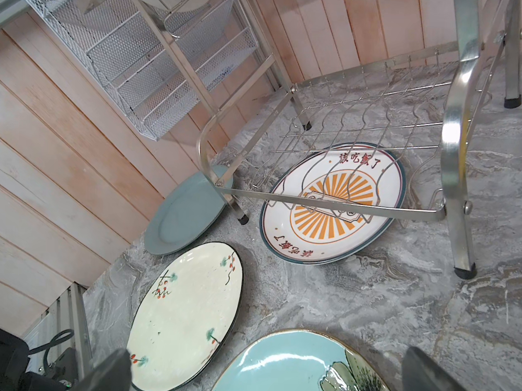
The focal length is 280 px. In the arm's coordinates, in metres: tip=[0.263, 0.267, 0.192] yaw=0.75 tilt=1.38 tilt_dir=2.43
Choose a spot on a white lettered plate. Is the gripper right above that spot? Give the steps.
White lettered plate: at (310, 236)
Where the gripper would land: below the picture
Offset right in the picture ≈ -0.036 m
Offset up in the picture ≈ 0.227 m
Picture right, in the arm's axes = (cos(yaw), sin(yaw)) = (cos(0.75), sin(0.75)) = (0.732, 0.682)
Picture up, in the arm's axes = (-sin(yaw), cos(yaw)) = (-0.682, 0.732)
Move = offset right · picture right + offset up · picture up = -0.036 · (0.732, 0.682) + 0.227 · (-0.682, 0.732) = (-0.181, 0.142) m
Goal = tip + move = (0.263, 0.267) + (-0.181, 0.142) = (0.082, 0.409) m
Distance to move = √((-0.181)² + 0.142²) = 0.230 m
Lined up (within 0.02 m)? 0.230 ≥ 0.02, so no
